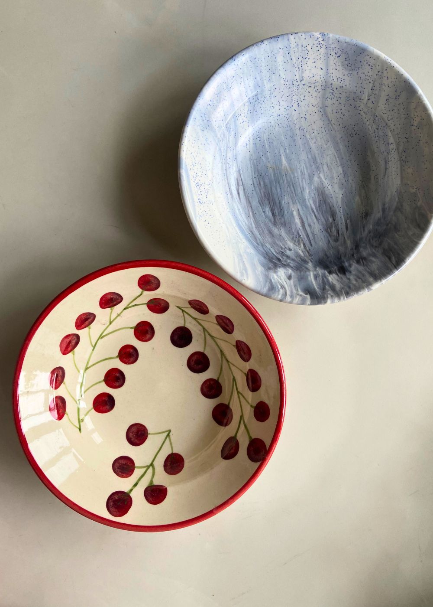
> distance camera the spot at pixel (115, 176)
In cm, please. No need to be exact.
42 cm
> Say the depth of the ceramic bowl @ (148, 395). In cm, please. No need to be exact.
42 cm
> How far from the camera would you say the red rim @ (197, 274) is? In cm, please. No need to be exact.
39 cm
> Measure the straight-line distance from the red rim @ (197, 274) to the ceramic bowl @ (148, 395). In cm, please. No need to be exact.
10 cm
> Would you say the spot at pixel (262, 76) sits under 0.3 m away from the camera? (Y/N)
N
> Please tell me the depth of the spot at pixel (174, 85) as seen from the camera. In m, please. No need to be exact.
0.43 m
